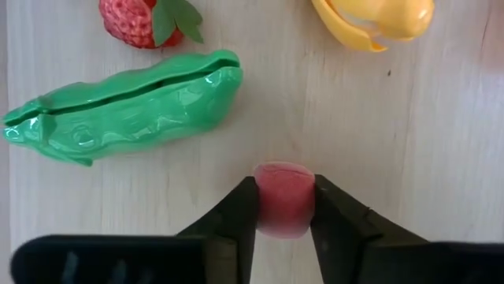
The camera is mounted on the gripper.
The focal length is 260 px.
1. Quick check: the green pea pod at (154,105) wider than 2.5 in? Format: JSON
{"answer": false}
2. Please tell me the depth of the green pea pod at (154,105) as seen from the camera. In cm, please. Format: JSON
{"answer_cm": 8.5}
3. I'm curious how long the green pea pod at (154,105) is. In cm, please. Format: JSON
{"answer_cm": 8.5}
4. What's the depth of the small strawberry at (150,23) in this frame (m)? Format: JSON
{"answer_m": 0.089}
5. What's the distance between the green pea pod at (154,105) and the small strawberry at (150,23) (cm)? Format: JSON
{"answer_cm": 3.0}
